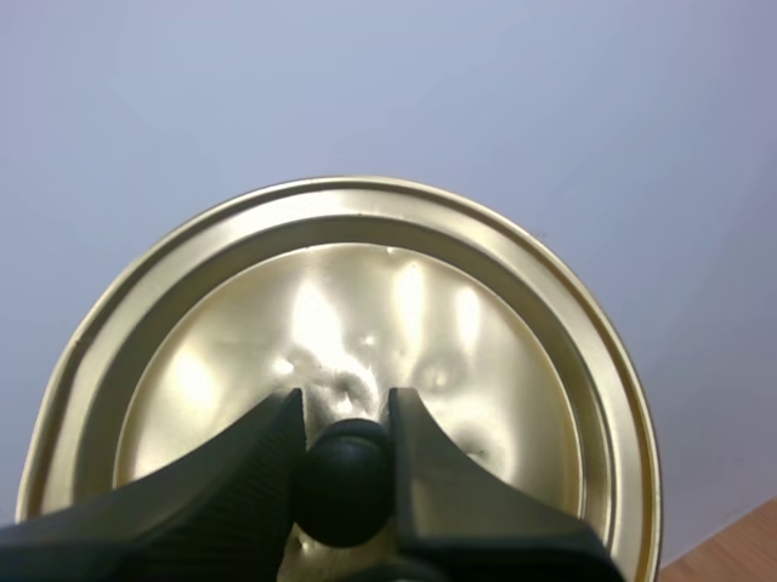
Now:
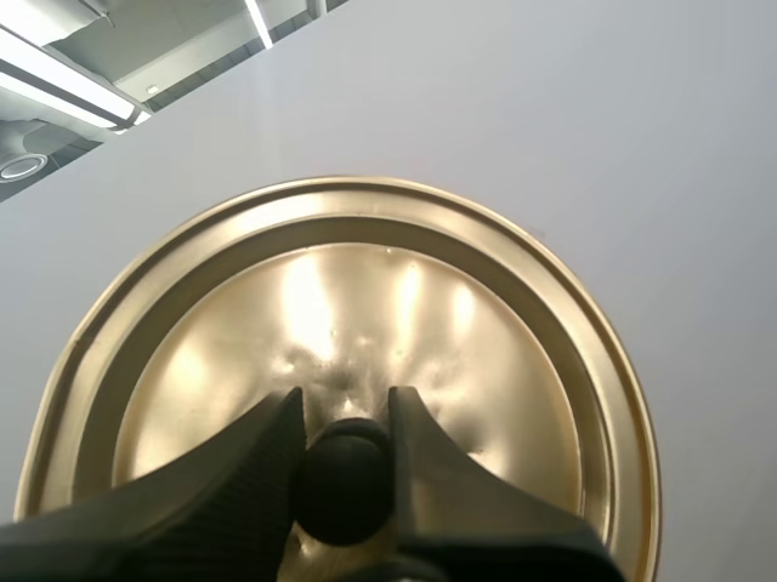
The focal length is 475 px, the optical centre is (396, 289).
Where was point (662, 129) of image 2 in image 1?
out of view
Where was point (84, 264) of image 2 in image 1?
out of view
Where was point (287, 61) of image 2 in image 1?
out of view
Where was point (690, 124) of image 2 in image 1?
out of view
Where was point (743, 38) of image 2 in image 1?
out of view
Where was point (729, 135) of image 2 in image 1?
out of view
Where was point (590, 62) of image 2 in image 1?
out of view
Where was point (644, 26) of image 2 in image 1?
out of view
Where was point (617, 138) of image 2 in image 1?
out of view
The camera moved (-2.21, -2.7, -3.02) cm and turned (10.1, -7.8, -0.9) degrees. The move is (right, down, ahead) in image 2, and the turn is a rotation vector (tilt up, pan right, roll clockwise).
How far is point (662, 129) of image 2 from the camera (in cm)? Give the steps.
Match in image 1: out of view, so can't triangulate
Depth by eye ≈ 31.6 cm
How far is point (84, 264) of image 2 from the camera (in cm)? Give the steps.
Match in image 1: out of view, so can't triangulate
Depth by eye ≈ 29.5 cm
